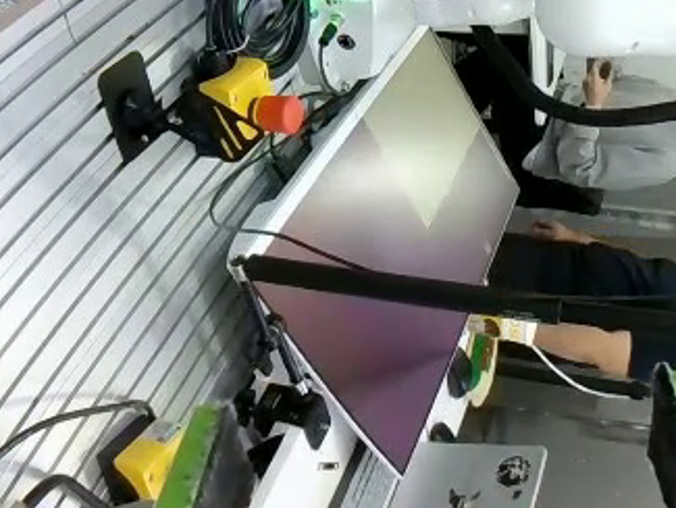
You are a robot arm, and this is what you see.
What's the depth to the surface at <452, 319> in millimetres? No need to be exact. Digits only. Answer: 1088
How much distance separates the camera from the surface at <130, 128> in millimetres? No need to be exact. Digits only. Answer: 645
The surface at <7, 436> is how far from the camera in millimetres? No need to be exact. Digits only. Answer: 554
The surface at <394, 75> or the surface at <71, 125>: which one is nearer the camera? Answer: surface at <71, 125>
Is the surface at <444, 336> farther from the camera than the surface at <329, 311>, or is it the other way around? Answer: surface at <444, 336>
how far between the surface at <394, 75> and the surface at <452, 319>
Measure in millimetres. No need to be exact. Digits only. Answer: 361
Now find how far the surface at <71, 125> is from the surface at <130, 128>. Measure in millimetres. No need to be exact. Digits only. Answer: 68
